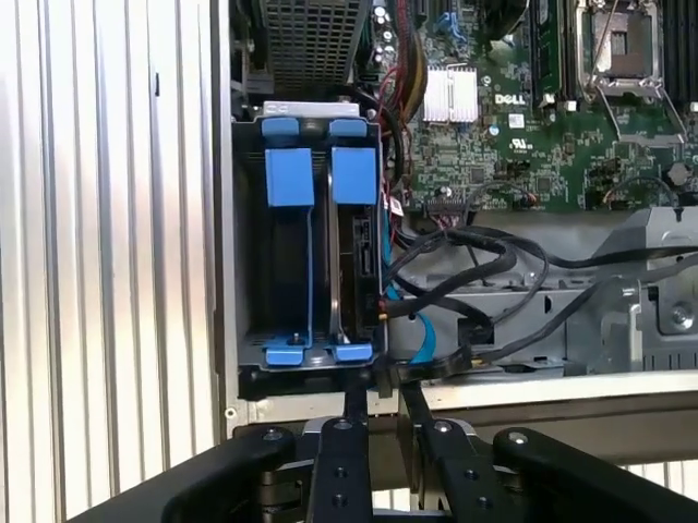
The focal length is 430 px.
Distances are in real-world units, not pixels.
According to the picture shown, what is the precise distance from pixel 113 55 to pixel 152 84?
0.121 ft

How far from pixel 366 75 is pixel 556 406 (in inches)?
10.42

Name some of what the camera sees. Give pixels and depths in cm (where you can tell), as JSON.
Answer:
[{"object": "cage run black cables", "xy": [445, 288]}, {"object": "green motherboard", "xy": [513, 142], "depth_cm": 35.5}, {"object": "disk", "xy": [353, 175], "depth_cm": 20.0}, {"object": "drive cage", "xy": [289, 256], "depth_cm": 34.2}]

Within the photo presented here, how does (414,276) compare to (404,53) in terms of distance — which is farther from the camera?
(414,276)

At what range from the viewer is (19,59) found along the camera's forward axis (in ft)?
1.077

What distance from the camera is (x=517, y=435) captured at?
112mm

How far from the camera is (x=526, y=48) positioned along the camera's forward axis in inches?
14.10

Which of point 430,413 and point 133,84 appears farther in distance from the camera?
point 133,84

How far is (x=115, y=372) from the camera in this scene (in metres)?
0.329

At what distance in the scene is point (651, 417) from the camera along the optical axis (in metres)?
0.204

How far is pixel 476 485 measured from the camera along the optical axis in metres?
0.087

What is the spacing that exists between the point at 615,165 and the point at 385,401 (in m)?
0.303

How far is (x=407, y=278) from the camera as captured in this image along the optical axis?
355 millimetres

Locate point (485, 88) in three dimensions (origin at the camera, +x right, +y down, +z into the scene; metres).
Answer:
(0.113, -0.147, 0.353)

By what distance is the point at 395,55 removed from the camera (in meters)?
0.343

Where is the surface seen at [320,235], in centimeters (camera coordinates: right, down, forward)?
(-1.5, -1.7, 23.1)

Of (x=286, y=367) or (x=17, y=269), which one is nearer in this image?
(x=286, y=367)

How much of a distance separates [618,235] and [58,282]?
416 millimetres
